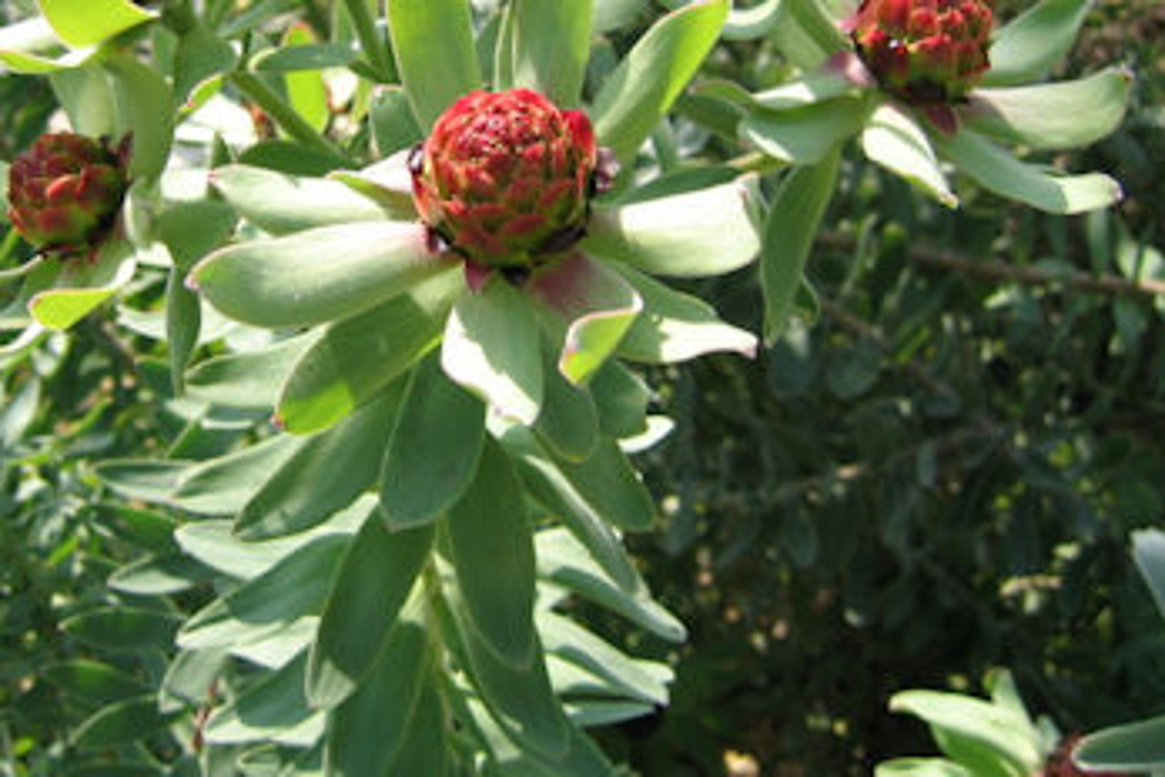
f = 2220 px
the red scaly cone seen at [507, 179] physical width:
26 millimeters
width (the green leaf seen at [316, 272]):
12 millimeters
Euclidean distance the green leaf seen at [316, 272] to the narrow leaf seen at [430, 25]:
46 millimeters
